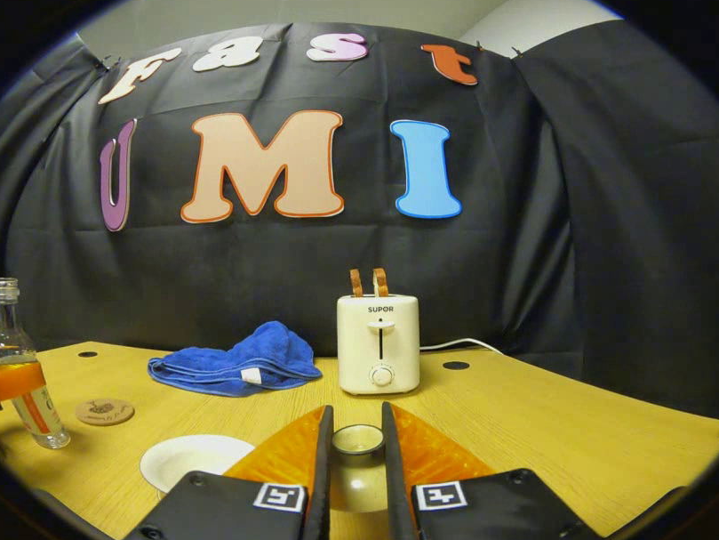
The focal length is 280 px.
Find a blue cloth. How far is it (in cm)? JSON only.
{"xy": [200, 368], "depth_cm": 46.6}
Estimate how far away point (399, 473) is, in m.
0.075
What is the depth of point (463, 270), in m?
0.690
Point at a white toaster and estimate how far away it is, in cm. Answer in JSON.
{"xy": [378, 319], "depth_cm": 44.1}
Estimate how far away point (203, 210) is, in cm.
57.1
